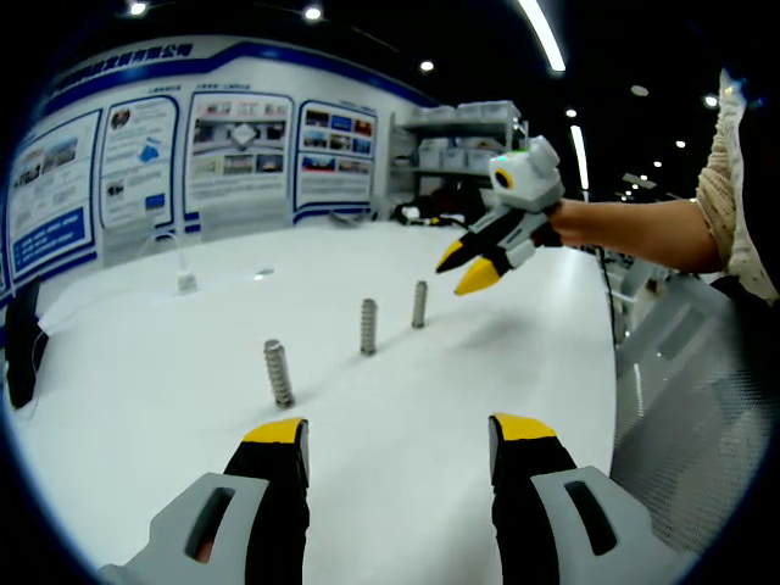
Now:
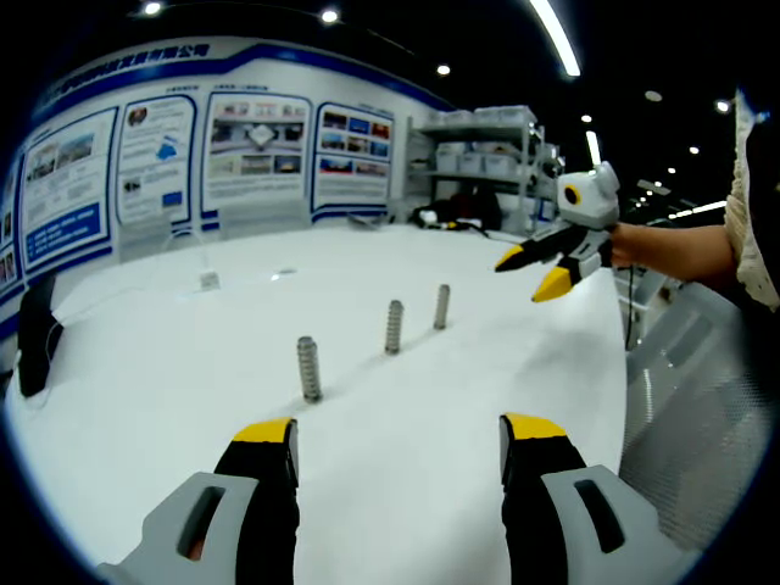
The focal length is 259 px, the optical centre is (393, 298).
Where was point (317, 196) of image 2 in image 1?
[299, 195]
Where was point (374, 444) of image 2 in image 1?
[350, 450]
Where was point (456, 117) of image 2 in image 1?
[439, 113]
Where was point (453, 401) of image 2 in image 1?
[433, 403]
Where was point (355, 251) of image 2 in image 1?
[335, 249]
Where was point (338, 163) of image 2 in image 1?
[320, 162]
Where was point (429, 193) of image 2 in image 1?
[412, 189]
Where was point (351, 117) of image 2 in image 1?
[333, 115]
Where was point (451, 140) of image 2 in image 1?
[434, 136]
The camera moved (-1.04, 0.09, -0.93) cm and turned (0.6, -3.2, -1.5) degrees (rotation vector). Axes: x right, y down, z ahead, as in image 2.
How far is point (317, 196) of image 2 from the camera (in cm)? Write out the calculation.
Match in image 1: (299, 195)
Lens distortion: too large to triangulate
Depth ≈ 218.9 cm
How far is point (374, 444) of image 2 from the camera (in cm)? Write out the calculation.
Match in image 1: (350, 450)
Lens distortion: too large to triangulate
Depth ≈ 16.1 cm
